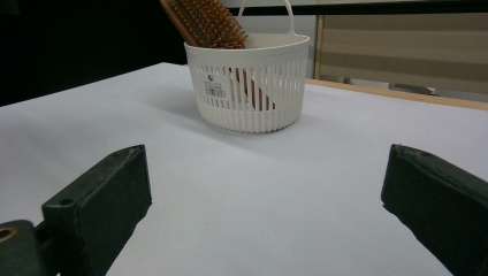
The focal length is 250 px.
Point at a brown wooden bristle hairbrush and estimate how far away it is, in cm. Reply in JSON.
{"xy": [203, 21], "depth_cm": 32.2}
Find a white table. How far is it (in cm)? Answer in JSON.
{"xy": [242, 194], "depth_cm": 21.6}
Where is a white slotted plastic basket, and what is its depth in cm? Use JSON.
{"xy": [248, 83], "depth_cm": 27.3}
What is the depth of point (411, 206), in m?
0.080
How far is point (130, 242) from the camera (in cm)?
18.0
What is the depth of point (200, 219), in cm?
19.6
